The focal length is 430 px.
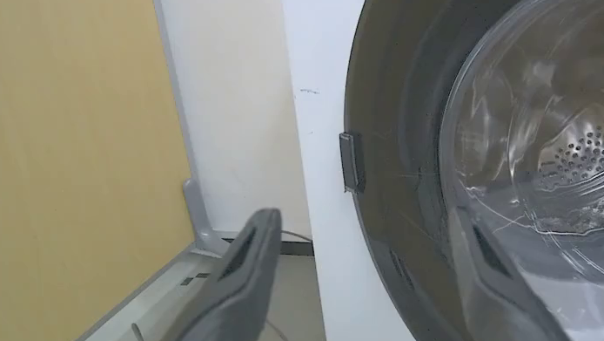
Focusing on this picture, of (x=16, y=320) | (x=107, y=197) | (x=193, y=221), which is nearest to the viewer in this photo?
(x=16, y=320)

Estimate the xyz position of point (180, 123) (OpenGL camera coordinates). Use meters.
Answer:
(-0.305, 0.118, -1.161)

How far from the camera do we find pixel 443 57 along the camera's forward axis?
0.366 meters

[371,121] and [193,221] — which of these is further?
[193,221]

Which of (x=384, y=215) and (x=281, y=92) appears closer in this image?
(x=384, y=215)

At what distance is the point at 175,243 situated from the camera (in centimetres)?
114.2

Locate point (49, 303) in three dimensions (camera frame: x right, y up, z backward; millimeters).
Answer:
(-455, -242, -833)

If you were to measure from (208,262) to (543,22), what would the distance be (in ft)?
3.526

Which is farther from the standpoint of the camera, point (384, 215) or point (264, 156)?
point (264, 156)

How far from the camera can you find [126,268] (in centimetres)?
99.7

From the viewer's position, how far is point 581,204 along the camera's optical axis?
1.342 feet

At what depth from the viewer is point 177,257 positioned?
1.148 meters

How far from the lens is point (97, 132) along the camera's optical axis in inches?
36.60

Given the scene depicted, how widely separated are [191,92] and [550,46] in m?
0.937

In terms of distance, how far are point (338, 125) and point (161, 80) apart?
0.778 metres

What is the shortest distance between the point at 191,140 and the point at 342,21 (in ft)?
2.839

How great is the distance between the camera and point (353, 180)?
16.17 inches

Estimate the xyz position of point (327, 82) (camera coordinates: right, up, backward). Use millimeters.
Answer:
(25, 86, -423)

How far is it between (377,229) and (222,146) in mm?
806

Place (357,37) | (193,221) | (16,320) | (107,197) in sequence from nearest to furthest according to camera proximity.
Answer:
(357,37) < (16,320) < (107,197) < (193,221)

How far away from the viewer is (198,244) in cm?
120.9

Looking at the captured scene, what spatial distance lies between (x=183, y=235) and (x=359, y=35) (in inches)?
35.94

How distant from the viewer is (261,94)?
1084 millimetres
